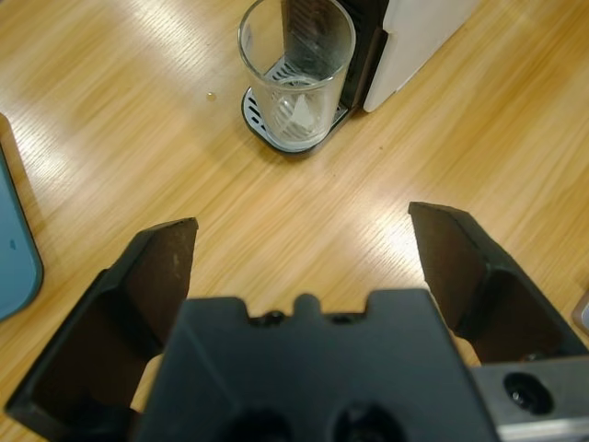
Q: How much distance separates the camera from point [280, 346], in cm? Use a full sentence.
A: The camera is separated from point [280, 346] by 4.9 cm.
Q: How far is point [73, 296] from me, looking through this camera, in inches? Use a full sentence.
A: The camera sees point [73, 296] at a depth of 9.7 in.
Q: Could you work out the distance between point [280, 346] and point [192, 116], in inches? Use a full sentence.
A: Between point [280, 346] and point [192, 116], the distance is 11.3 in.
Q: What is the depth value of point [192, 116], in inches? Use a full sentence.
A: From the lens, point [192, 116] is about 10.8 in away.
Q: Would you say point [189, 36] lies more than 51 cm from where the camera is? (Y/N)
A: N.
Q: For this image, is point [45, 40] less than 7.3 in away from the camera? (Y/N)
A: N.
